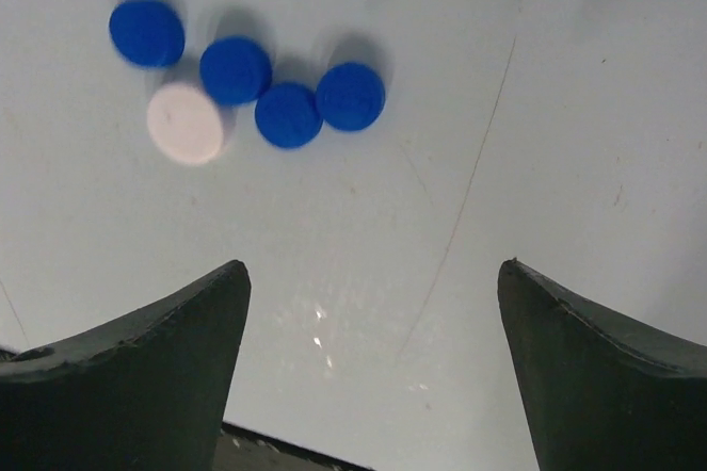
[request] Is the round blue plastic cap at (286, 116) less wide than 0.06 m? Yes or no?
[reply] Yes
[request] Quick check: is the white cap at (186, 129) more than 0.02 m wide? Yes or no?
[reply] Yes
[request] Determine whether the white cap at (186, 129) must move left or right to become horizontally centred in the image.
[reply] Right
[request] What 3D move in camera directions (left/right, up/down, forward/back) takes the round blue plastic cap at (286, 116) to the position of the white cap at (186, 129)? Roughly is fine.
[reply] 0.05 m left, then 0.00 m down, then 0.01 m forward
